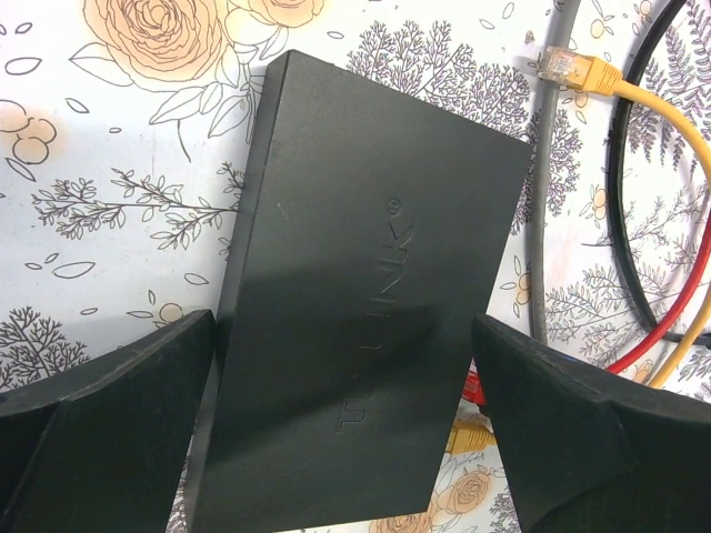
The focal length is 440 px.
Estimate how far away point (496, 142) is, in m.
0.15
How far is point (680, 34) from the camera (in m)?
0.22
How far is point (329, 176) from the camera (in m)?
0.13
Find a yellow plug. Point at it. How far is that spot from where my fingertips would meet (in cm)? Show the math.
Where the fingertips would meet: at (342, 323), depth ~ 14.9 cm
Yellow plug: at (468, 438), depth ~ 20.0 cm
Forward = object depth - fingertip depth = 20.0 - 14.9 = 5.1 cm
Right of the fingertips ~ 5.7 cm
Down from the fingertips ~ 5.9 cm
Distance = sqrt(forward**2 + right**2 + down**2) = sqrt(5.1**2 + 5.7**2 + 5.9**2) = 9.7 cm
